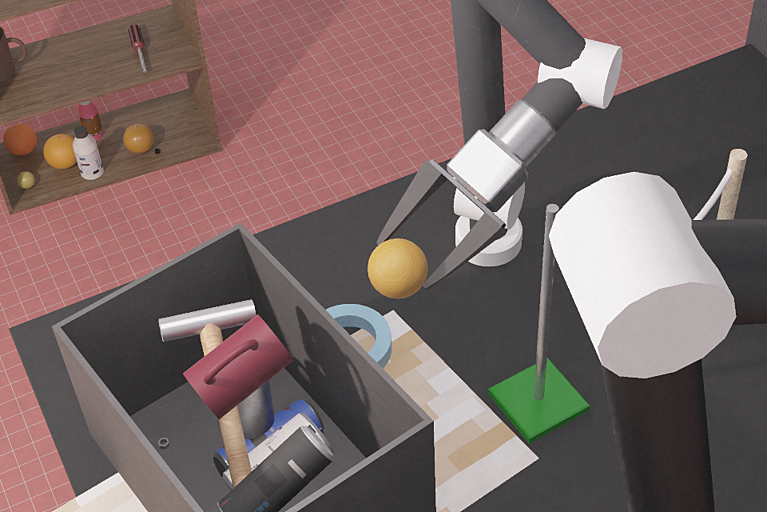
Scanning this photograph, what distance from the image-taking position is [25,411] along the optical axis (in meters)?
2.649

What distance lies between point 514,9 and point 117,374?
659mm

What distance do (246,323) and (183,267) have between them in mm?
132

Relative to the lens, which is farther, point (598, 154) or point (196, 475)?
point (598, 154)

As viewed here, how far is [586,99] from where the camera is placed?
1.493 metres

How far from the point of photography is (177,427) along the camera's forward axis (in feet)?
5.534

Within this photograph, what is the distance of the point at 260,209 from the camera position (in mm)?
3004

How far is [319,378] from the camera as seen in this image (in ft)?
5.385

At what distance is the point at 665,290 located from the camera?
2.785 feet

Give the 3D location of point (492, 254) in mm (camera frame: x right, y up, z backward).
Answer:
(151, 2, -1829)

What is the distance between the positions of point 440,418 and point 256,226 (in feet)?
4.476

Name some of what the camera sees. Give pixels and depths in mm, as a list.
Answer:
- mug [238, 366]: 1484 mm

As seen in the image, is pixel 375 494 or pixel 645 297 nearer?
pixel 645 297

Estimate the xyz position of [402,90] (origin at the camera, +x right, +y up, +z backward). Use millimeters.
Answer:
(46, 406, -3258)

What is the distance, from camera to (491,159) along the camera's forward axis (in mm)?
1486

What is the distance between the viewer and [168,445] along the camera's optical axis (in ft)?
5.466

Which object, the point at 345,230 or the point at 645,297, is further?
the point at 345,230

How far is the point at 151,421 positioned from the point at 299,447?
313mm
